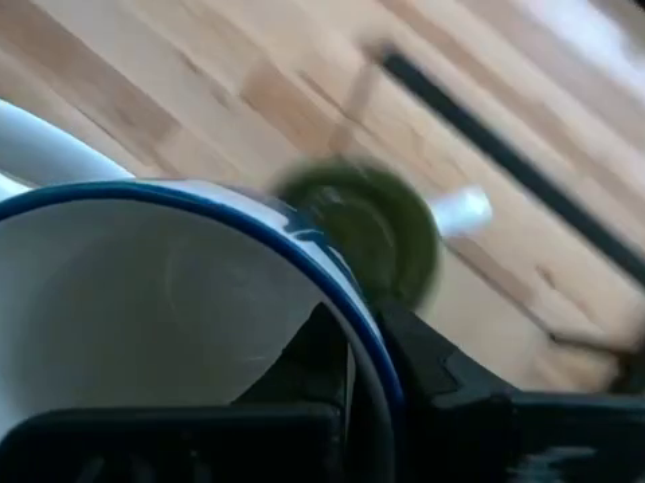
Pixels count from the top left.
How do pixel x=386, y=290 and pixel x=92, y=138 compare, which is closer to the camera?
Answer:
pixel x=386, y=290
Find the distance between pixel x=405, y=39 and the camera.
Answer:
356 millimeters
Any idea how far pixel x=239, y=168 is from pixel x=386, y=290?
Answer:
176 millimeters
